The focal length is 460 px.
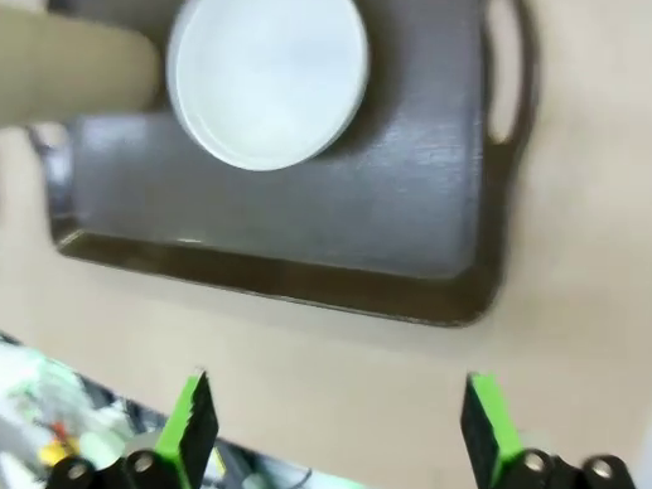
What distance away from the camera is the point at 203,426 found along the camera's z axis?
12.1 centimetres

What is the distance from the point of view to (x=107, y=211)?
0.37 m

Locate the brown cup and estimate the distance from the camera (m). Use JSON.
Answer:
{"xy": [43, 62], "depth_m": 0.216}

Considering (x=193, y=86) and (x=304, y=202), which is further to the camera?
(x=304, y=202)

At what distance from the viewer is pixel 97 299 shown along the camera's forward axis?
0.41 metres

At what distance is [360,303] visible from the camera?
0.883 feet

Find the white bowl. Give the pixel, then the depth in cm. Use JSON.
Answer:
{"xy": [266, 59], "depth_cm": 26.7}

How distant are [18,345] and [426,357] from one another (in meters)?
0.83

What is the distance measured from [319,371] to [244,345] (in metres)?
0.07

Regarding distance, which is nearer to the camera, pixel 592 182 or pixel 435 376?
pixel 592 182

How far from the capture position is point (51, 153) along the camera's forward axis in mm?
367

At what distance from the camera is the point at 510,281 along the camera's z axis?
25.4cm

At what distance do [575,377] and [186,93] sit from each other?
0.29m

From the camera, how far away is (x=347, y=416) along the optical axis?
32.0cm

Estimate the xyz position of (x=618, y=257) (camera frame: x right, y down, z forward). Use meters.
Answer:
(0.166, 0.007, 0.224)

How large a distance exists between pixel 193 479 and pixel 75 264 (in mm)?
382

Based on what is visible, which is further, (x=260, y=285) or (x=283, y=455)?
(x=283, y=455)

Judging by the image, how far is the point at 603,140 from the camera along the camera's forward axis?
0.21m

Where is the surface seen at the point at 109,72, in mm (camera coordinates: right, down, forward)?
(-146, -116, 270)
